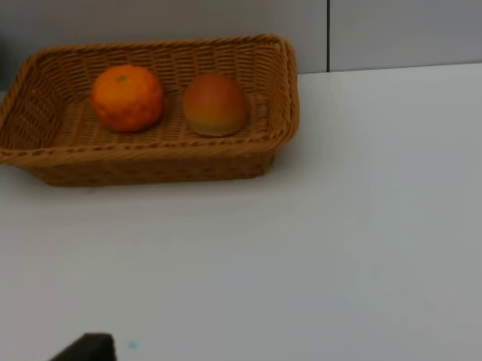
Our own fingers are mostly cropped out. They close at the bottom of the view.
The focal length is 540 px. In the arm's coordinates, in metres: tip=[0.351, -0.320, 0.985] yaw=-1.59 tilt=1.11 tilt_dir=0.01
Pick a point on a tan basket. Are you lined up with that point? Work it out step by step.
Tan basket: at (144, 165)
Going straight down, the gripper lands: below the image
Error right in the image ≈ -0.154 m
Error up in the image ≈ 0.322 m
Image right, in the arm's axes = (cos(yaw), sin(yaw)) = (cos(-1.59), sin(-1.59)) = (-0.019, -1.000)
Image up, in the arm's axes = (-sin(yaw), cos(yaw)) = (1.000, -0.019)
Move = error right × image right + error up × image up = -0.154 × (-0.019, -1.000) + 0.322 × (1.000, -0.019) = (0.325, 0.148) m
New position = tip + move = (0.351, -0.320) + (0.325, 0.148) = (0.676, -0.172) m
Distance to move = √(0.325² + 0.148²) = 0.357 m
Lined up (within 0.02 m)? 0.357 ≥ 0.02, so no
